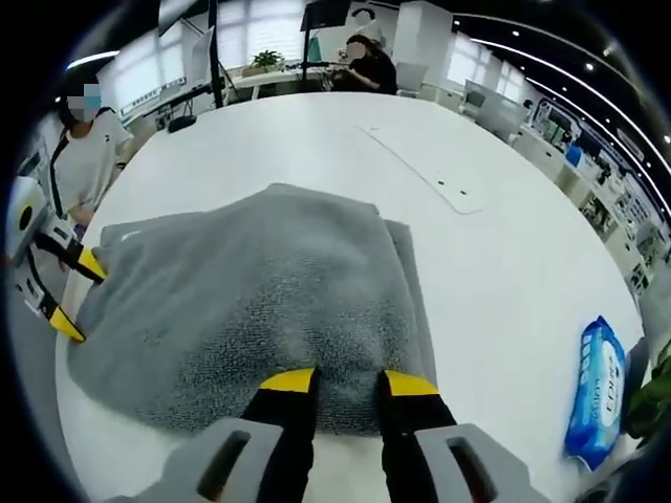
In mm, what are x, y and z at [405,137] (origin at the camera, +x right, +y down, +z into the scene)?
(115, -257, 368)

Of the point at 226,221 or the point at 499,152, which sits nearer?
the point at 226,221

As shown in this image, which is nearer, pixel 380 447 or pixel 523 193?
pixel 380 447

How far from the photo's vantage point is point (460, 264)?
0.615 feet

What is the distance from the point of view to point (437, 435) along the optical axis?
52mm

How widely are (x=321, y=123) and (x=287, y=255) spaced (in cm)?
37.8

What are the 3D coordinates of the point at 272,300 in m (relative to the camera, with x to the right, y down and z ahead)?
(-0.042, 0.018, 0.119)

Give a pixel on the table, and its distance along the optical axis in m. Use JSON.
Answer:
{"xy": [503, 272], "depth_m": 0.188}

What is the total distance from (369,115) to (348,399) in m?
0.562

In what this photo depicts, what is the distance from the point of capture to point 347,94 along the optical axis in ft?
2.058

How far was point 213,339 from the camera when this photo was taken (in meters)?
0.108

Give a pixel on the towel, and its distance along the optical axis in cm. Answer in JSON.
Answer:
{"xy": [262, 304], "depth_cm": 11.8}

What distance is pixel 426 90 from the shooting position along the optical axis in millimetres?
2206

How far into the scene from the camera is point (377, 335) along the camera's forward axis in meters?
0.116

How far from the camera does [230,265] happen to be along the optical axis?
135mm

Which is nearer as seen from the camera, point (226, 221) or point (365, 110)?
point (226, 221)

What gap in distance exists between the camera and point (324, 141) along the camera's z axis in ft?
1.029

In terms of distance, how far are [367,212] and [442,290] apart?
0.289 ft

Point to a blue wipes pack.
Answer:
(600,388)

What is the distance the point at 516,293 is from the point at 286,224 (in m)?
0.221
